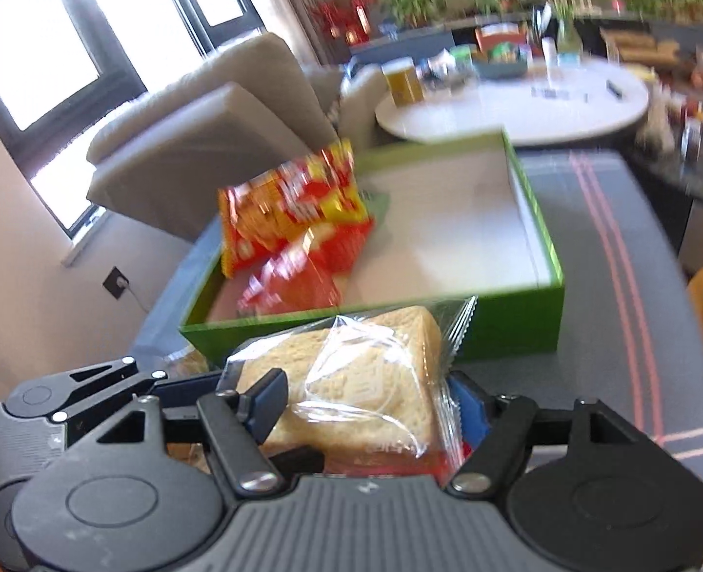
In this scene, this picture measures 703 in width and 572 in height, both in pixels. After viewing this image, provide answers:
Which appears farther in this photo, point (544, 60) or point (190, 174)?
point (544, 60)

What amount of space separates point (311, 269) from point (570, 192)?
0.26 metres

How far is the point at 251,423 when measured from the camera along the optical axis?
0.09 metres

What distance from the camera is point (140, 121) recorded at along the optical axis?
598 mm

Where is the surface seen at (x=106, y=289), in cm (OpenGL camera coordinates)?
(-83.1, -0.9, -102.2)

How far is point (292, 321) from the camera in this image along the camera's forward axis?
0.744 feet

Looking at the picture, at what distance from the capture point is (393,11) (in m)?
1.77

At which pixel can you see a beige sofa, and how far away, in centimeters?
(190,127), 52.0 centimeters

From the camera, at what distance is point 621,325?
200 millimetres

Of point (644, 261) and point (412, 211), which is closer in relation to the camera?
point (644, 261)

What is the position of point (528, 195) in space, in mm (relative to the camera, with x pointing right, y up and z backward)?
(124, 64, -228)

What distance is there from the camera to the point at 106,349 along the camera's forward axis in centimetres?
100.0

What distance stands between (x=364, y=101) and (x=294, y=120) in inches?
12.39

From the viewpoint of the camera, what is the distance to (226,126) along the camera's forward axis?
0.51 m

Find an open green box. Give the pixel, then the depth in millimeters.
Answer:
[509,317], 191 millimeters

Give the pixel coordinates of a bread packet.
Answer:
(362, 381)

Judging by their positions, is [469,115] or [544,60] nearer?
[469,115]

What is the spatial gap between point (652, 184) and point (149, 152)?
0.99m

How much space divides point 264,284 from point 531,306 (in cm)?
19.4

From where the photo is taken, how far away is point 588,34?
4.573 ft

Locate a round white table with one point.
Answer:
[509,107]
